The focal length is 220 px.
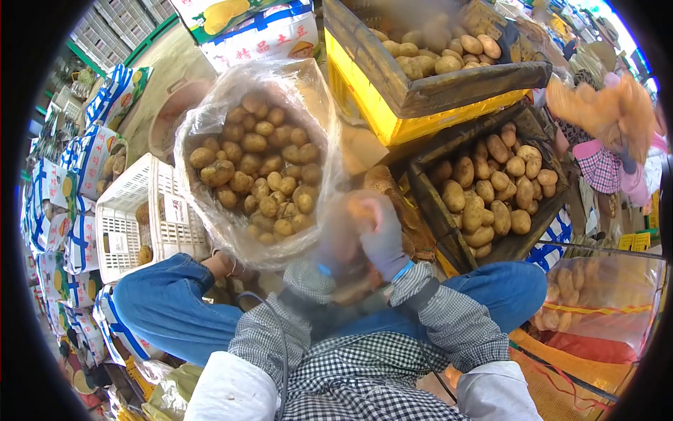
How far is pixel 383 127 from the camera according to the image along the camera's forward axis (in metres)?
0.482

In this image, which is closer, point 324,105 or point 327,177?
point 327,177

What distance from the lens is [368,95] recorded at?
1.601 ft

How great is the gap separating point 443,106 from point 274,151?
553 millimetres

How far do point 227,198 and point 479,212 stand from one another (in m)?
0.748

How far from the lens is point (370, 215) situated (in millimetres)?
348

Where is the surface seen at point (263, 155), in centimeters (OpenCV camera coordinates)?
(-29.1, -18.4, 67.3)

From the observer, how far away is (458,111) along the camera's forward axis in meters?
0.482

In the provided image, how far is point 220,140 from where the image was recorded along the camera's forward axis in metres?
0.613

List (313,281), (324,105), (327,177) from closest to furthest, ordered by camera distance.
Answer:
(313,281) < (327,177) < (324,105)

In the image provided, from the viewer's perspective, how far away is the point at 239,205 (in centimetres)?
66.2

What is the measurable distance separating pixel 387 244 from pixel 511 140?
673mm

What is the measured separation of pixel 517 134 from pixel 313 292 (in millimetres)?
936

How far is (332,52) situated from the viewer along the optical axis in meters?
0.521

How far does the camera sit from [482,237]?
1.908ft

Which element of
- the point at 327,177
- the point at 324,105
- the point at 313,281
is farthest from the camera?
the point at 324,105

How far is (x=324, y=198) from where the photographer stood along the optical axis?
44.1 centimetres

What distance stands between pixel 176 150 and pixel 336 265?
1.782 feet

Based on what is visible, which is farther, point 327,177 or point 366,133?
point 366,133

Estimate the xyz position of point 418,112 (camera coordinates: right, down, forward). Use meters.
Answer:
(0.132, -0.188, 0.369)

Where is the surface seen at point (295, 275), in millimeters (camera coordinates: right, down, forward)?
(-84, 103, 322)

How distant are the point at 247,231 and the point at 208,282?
0.213 metres
